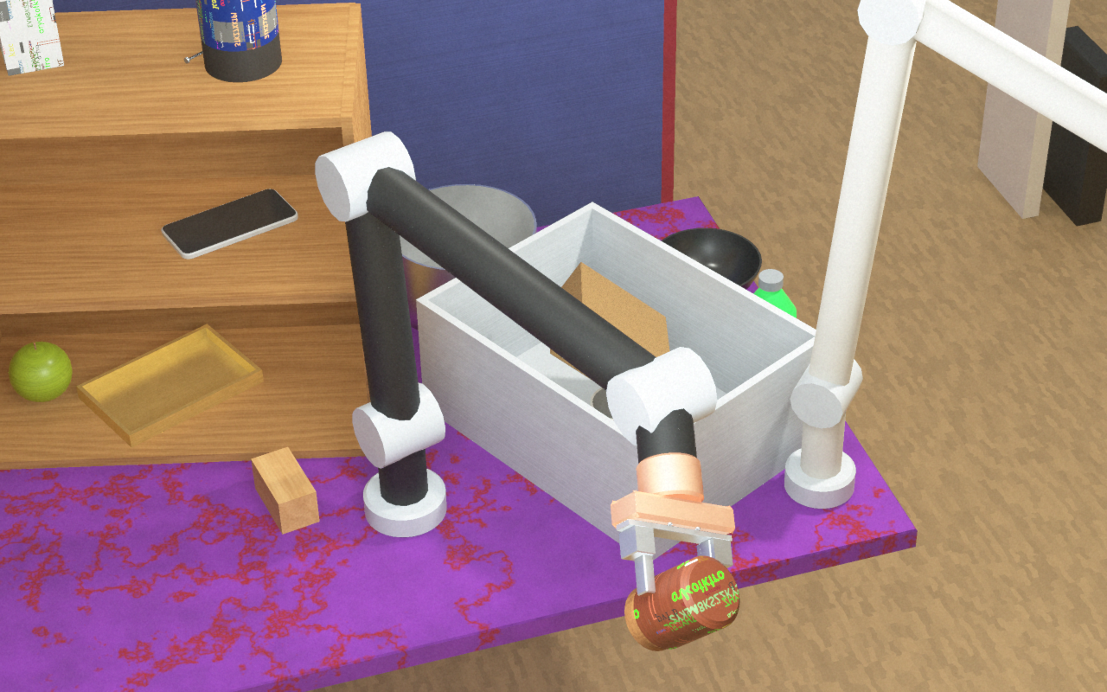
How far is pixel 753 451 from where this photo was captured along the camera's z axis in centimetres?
251.5

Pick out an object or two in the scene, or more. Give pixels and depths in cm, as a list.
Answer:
- phone (228, 223): 256.7 cm
- block (285, 490): 250.0 cm

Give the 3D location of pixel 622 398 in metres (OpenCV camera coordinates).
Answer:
(0.067, 0.051, 2.078)

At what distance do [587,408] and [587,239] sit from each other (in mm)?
401

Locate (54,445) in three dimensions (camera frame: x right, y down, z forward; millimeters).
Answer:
(-618, 124, 2627)

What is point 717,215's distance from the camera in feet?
14.561

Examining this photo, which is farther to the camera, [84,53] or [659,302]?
[659,302]

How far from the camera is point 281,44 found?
244.6 cm

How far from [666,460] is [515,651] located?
149.0cm

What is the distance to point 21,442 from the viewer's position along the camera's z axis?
8.640 feet

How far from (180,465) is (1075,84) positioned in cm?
117.7

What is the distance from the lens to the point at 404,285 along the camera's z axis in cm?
234.1

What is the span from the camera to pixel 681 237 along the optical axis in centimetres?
289.9

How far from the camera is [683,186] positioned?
452.8 centimetres

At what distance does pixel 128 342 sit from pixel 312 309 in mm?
246

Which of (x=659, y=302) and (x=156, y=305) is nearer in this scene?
(x=156, y=305)

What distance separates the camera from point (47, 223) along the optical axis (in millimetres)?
2589
